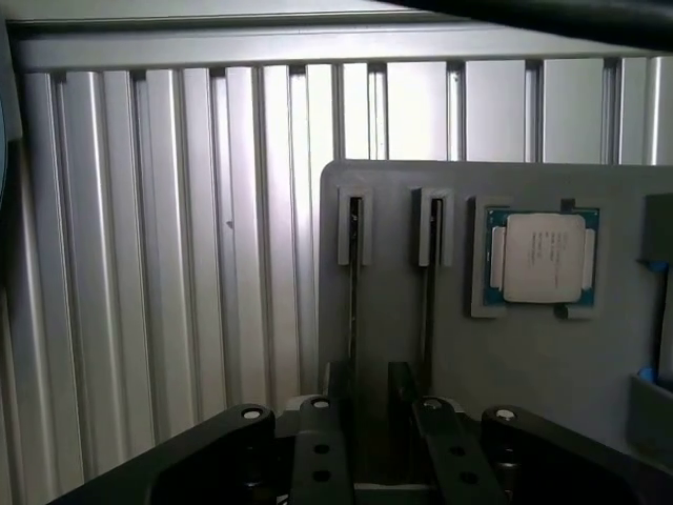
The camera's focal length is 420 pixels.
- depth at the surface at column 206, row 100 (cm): 21.0
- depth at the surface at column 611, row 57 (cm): 20.8
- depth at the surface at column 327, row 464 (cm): 8.1
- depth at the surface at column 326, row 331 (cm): 21.0
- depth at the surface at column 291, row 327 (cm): 22.0
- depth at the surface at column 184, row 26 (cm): 20.9
